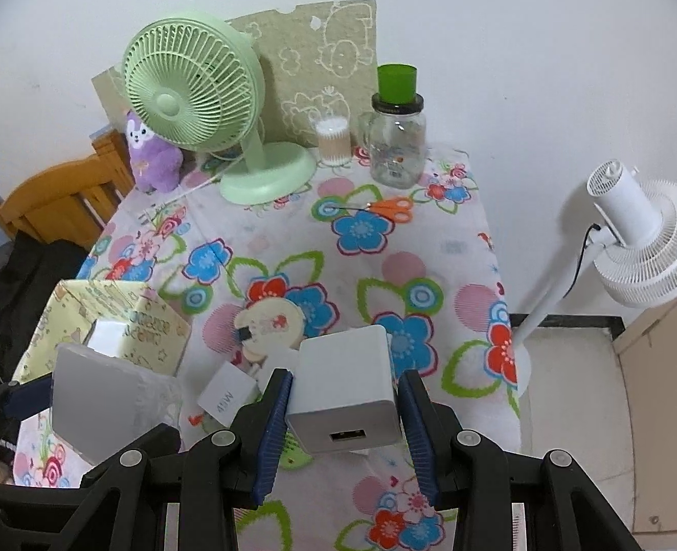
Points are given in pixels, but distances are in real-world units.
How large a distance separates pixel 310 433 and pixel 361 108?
546mm

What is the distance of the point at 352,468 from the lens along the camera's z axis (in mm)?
246

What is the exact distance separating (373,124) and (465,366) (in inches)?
13.43

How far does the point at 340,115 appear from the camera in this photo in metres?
0.526

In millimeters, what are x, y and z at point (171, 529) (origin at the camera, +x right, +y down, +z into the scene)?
(-176, 254, 209)

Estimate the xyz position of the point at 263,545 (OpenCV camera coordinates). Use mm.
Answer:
(-71, 244, 204)

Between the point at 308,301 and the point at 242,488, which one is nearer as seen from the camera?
the point at 242,488

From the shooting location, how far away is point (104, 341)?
0.349 m

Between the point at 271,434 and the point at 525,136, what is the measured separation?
643 millimetres

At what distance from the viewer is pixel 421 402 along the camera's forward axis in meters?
0.089

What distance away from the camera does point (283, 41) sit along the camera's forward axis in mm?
416

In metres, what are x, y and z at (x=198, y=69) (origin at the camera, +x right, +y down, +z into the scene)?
(-0.152, -0.226, 0.264)

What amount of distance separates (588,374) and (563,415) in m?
0.216

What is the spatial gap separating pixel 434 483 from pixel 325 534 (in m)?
0.235

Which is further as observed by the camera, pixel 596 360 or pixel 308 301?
pixel 596 360

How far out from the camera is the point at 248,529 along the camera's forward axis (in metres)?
0.214

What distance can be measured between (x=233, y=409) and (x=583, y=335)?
1337 millimetres

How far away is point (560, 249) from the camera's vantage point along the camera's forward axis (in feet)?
2.297

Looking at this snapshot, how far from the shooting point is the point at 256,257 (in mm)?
414

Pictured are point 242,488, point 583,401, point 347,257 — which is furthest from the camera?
point 583,401

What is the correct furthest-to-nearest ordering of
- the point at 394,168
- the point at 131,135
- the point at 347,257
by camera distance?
the point at 131,135
the point at 394,168
the point at 347,257

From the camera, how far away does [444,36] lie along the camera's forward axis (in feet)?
1.240

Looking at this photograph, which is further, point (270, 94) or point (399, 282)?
point (270, 94)
